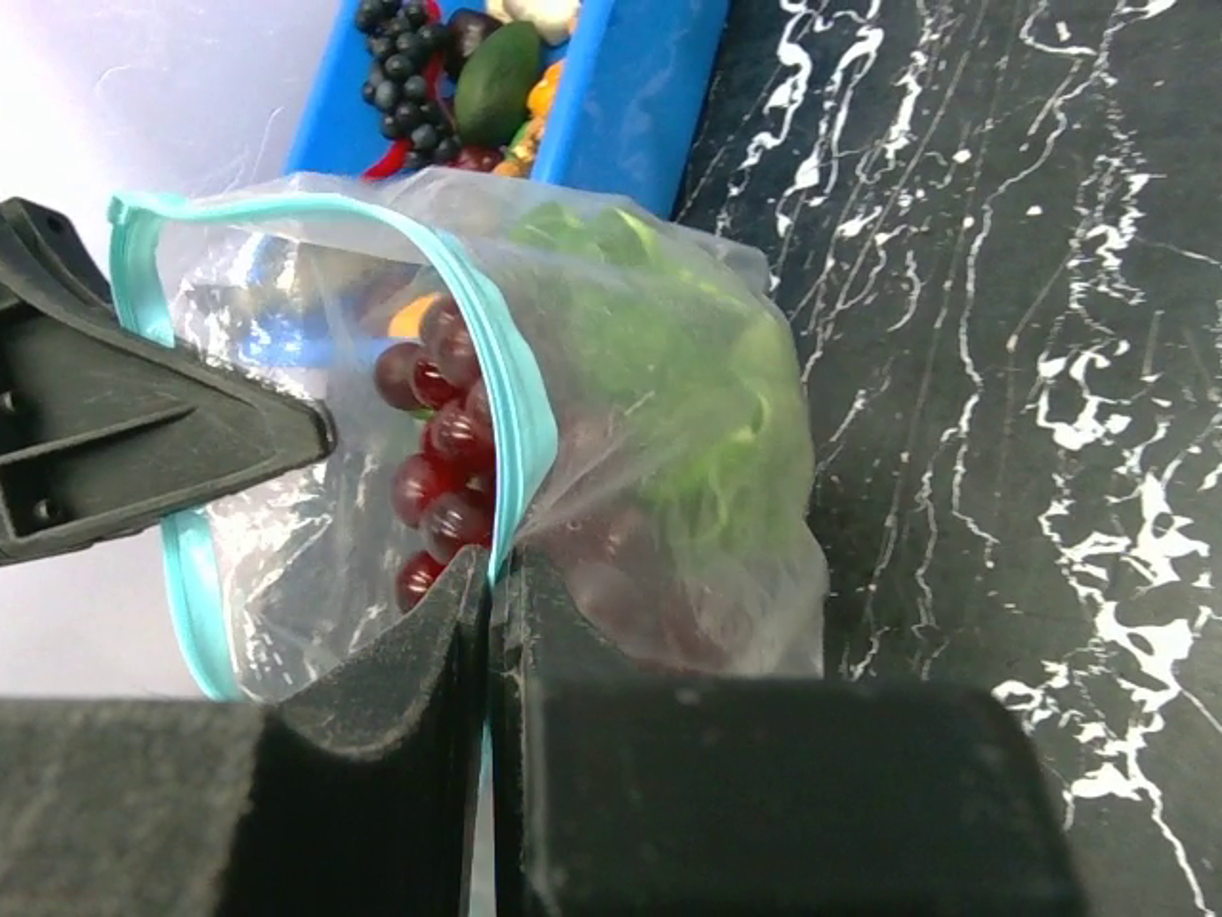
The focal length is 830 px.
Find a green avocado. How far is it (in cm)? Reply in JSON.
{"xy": [497, 81], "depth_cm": 58.2}
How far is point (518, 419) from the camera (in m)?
0.138
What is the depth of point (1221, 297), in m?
0.298
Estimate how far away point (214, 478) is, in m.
0.214
